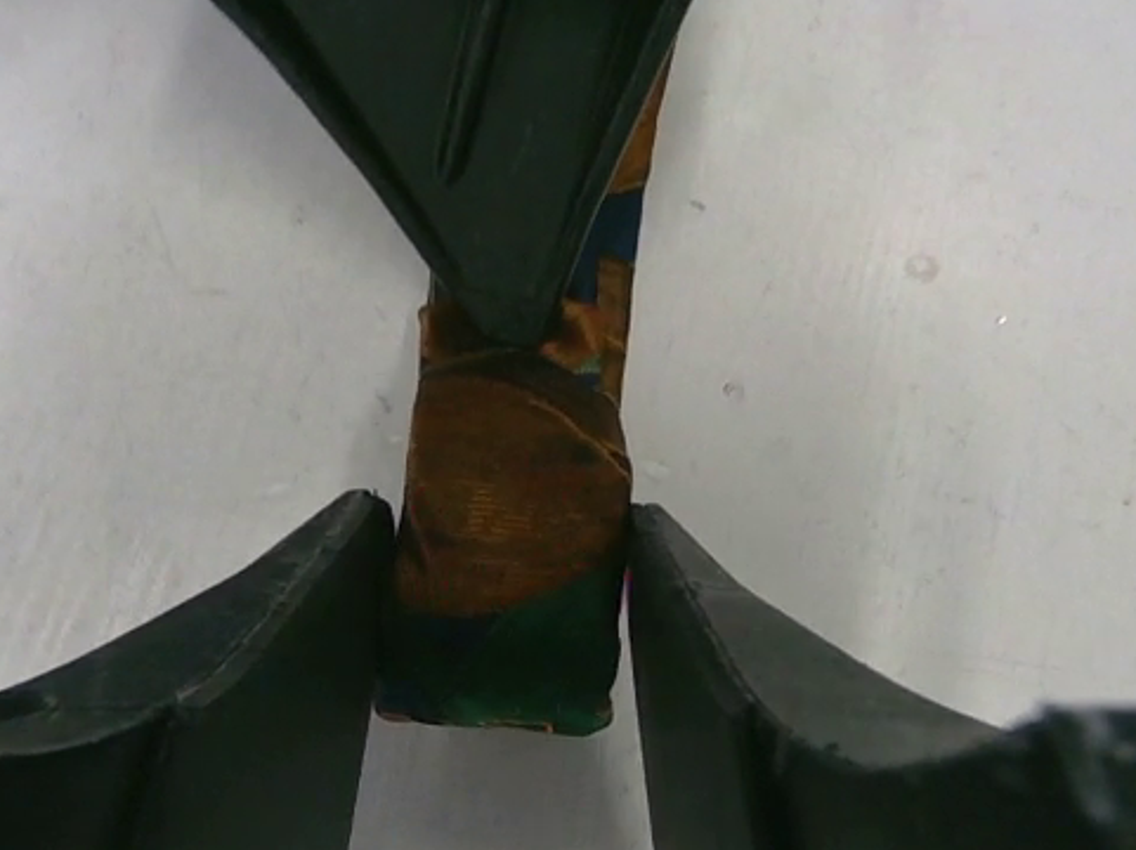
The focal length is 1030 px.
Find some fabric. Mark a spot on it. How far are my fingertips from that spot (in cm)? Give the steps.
Where the fingertips would meet: at (502, 521), depth ≈ 14.9 cm
Fabric: at (518, 473), depth ≈ 14.1 cm
Ahead = object depth - fingertip depth = 14.1 - 14.9 = -0.8 cm
Right of the fingertips ≈ 0.2 cm
Down from the fingertips ≈ -0.7 cm
Straight-line distance = sqrt(ahead^2 + right^2 + down^2) = sqrt((-0.8)^2 + 0.2^2 + (-0.7)^2) = 1.1 cm
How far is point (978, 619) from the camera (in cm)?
18.3
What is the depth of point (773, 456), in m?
0.189
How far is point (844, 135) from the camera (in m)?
0.207
